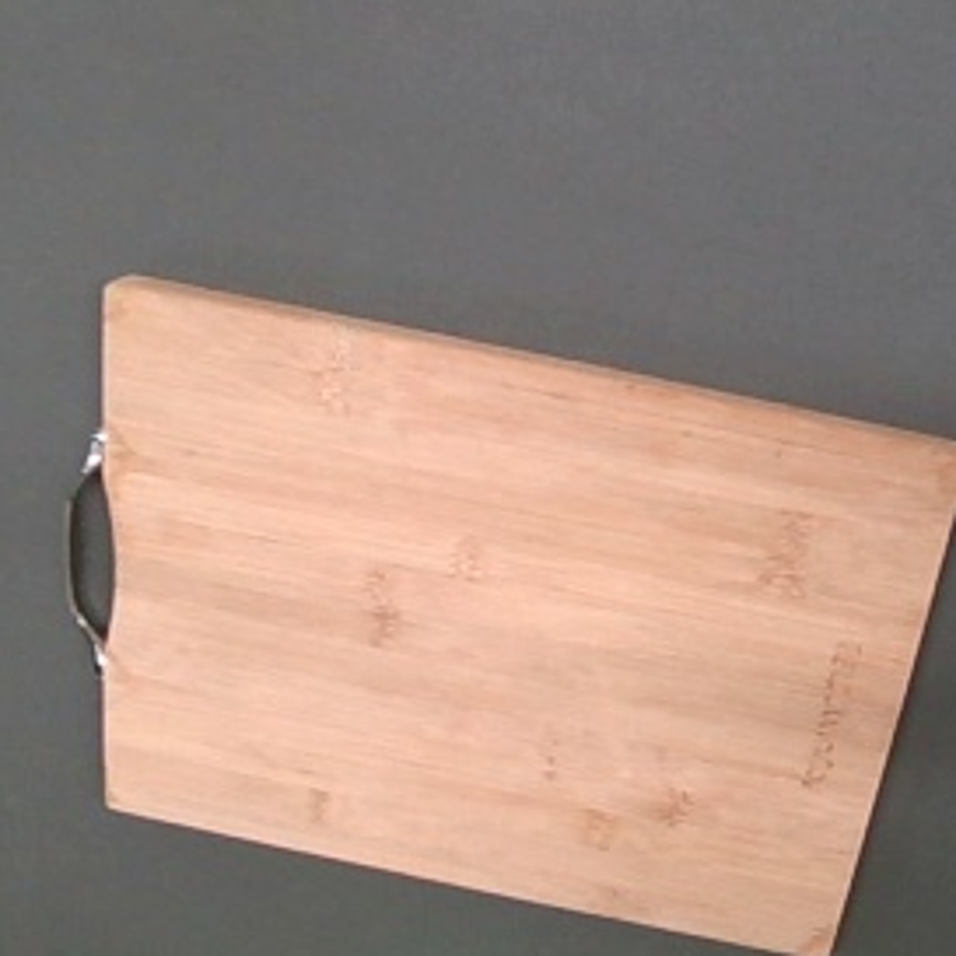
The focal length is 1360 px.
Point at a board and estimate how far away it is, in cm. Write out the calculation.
Pixel: (485, 618)
Edges: (112, 541), (901, 703)
Apparent size = sqrt((901 - 112)^2 + (703 - 541)^2) = 805 px
True size: about 32.8 cm
Distance = focal length * true size / apparent size = 1360 * 32.8 / 805 = 55.4 cm
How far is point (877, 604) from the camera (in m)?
0.529
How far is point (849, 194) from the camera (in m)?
0.482
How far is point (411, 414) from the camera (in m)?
0.519
